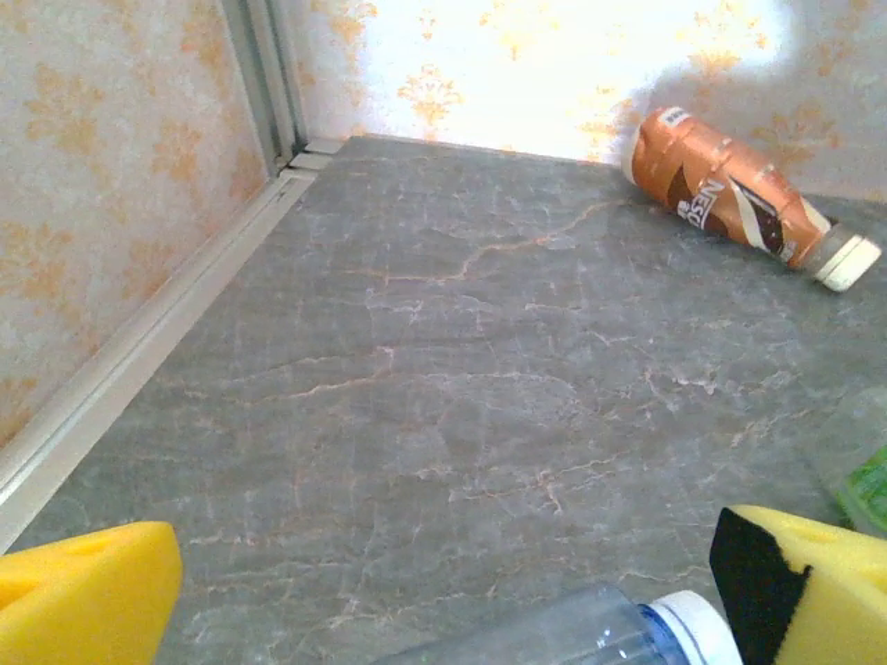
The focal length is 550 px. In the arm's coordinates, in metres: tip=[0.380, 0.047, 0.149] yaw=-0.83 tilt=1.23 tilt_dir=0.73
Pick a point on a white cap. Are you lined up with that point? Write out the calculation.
White cap: pixel (861, 252)
Where the gripper would land, going straight down: below the picture
Error right in the picture: about 0.247 m
Error up in the picture: about 0.216 m
Picture right, in the arm's axes = (cos(yaw), sin(yaw)) = (cos(-0.83), sin(-0.83)) = (0.675, -0.738)
Picture up, in the arm's axes = (-sin(yaw), cos(yaw)) = (0.738, 0.675)
Move = error right * picture right + error up * picture up = 0.247 * (0.675, -0.738) + 0.216 * (0.738, 0.675) = (0.326, -0.036) m
New position = tip + move = (0.380, 0.047) + (0.326, -0.036) = (0.706, 0.011) m
Distance to move = sqrt(0.326^2 + (-0.036)^2) = 0.328 m
Lined up (within 0.02 m)? 0.328 >= 0.02, so no
